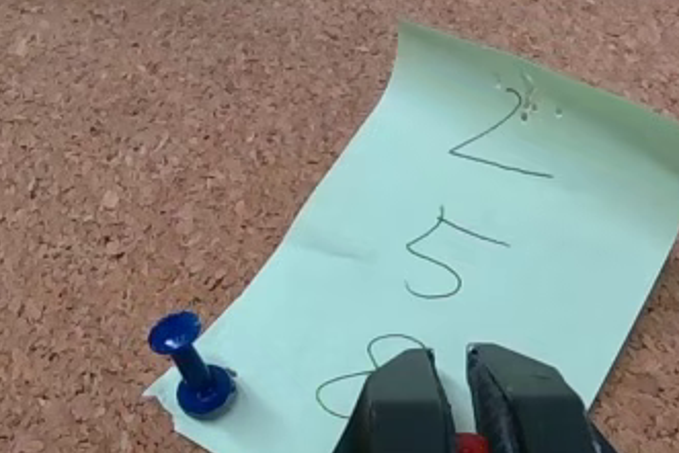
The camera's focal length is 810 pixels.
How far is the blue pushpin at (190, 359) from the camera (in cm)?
10.8
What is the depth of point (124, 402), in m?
0.107
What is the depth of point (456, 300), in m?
0.117
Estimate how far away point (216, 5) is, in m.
0.168
